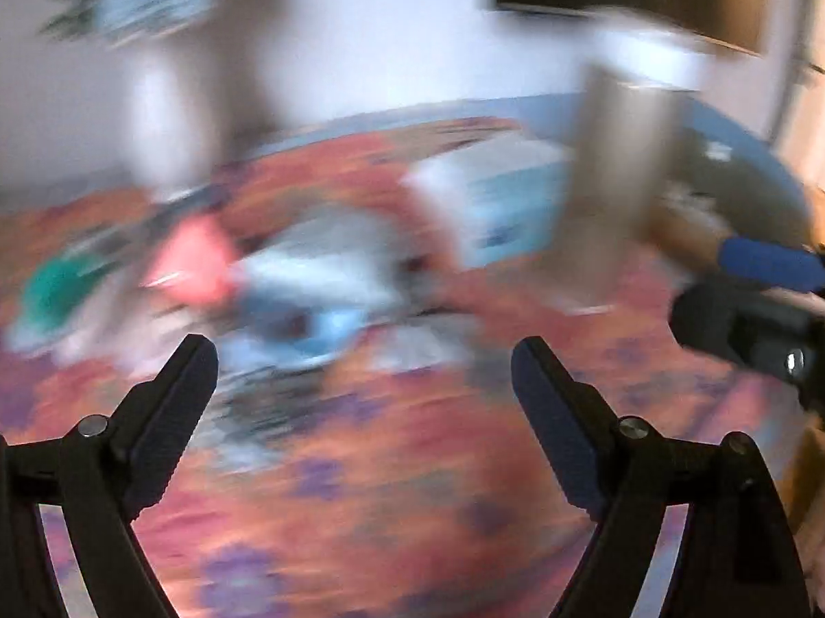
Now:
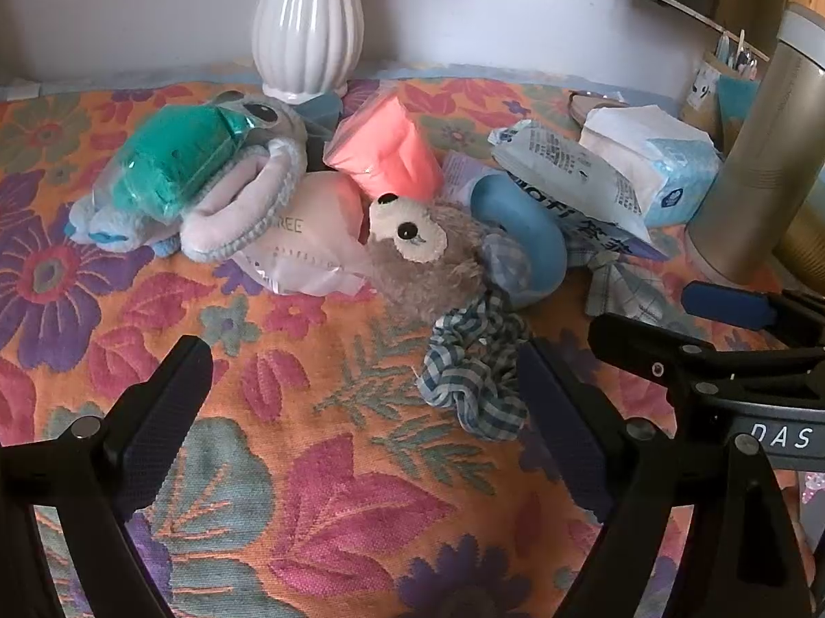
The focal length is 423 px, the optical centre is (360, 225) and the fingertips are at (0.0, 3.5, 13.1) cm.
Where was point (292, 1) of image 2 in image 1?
[157, 113]
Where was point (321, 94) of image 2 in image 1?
[197, 187]
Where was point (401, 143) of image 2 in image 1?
[199, 256]
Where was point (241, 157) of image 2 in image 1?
[101, 282]
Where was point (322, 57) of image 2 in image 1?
[191, 155]
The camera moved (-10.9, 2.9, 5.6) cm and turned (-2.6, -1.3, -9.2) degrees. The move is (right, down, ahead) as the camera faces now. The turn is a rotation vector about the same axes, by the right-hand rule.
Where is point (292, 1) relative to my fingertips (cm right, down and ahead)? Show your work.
Same point in image 1: (157, 113)
Lens distortion: too large to triangulate
Depth by eye: about 27.6 cm
Right of the camera: about -5.0 cm
Down from the camera: about -16.4 cm
From the fingertips = (right, down, depth) - fingertips = (-5.0, -16.4, 27.6) - (0.0, 3.5, 13.1) = (-5.0, -19.9, 14.5) cm
Between the fingers? no
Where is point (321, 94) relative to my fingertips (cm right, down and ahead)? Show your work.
Same point in image 1: (197, 187)
Lens distortion: too large to triangulate
Depth by eye: about 32.9 cm
Right of the camera: about -3.1 cm
Down from the camera: about -10.6 cm
From the fingertips = (right, down, depth) - fingertips = (-3.1, -10.6, 32.9) - (0.0, 3.5, 13.1) = (-3.1, -14.1, 19.8) cm
Between the fingers? no
